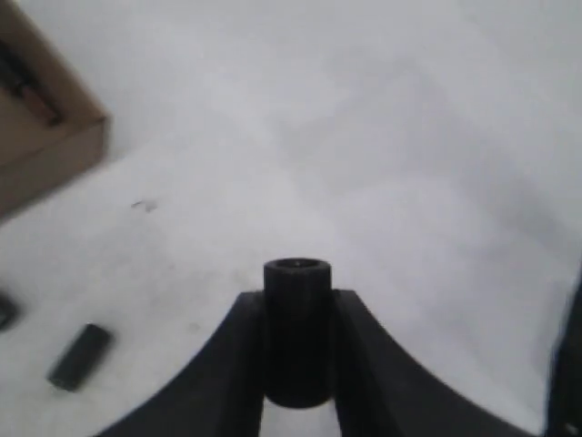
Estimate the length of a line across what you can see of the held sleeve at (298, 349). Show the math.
True span ≈ 3.8 cm
Edge pixels: (298, 258), (298, 408)
Span in the image = 408 − 258 = 150 px
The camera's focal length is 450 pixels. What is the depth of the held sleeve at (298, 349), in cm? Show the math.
Depth = focal length × true span ÷ span in the image = 450 × 3.8 ÷ 150 = 11.4 cm
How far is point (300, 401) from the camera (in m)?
0.11
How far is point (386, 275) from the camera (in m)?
0.36
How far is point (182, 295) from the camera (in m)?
0.29
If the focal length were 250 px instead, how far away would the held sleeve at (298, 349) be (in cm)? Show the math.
Depth = focal length × true span ÷ span in the image = 250 × 3.8 ÷ 150 = 6.3 cm
